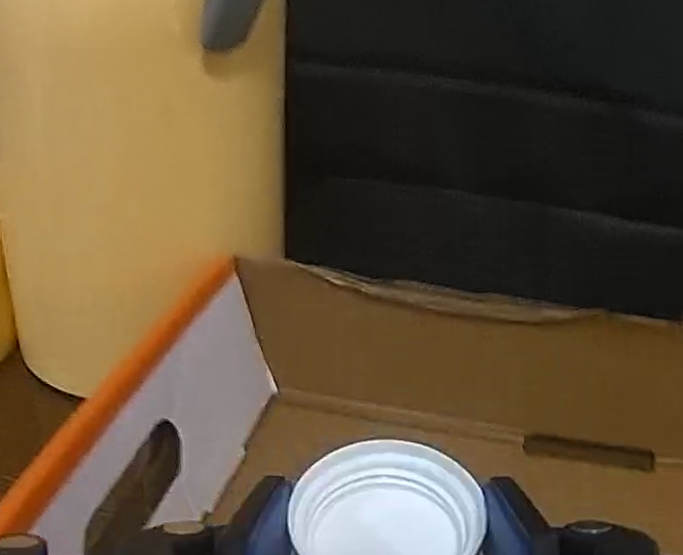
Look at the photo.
Compute the depth of the open cardboard box at (598, 381) in camera coordinates. Measure in m.
0.300 m
So is the white bottle cap at (386, 531) further from the camera than 0.3 m, would you say? Yes or no?
no
Work out which of the surface at (682, 392) and the surface at (364, 83) is closer to the camera.
the surface at (682, 392)
What depth would a depth sensor at the camera report for the surface at (343, 346) in m?
0.323 m
How far is the surface at (547, 13) from where the picture was taken in m?
0.370 m
Check whether the distance from the camera to the surface at (333, 113) exceeds 0.99 m. Yes or no?
no
